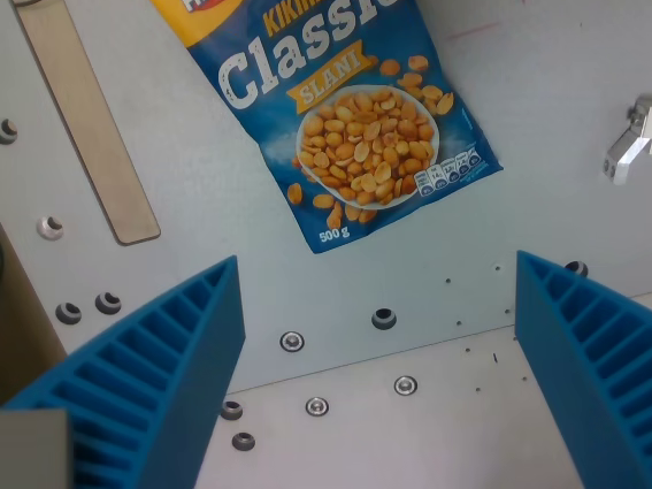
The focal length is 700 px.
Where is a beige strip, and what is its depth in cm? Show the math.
Position in the image: (79, 109)
Endpoints: (54, 97), (96, 79)
Size in the image = √((96 − 54)² + (97 − 79)²) = 46 px
Physical size ≈ 3.0 cm
Depth = focal length × physical size / size in the image = 700 × 3.0 / 46 = 45.7 cm
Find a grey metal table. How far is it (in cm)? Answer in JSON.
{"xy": [551, 167], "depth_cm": 46.9}
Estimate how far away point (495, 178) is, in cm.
47.1
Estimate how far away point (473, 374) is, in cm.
53.2
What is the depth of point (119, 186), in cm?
46.9
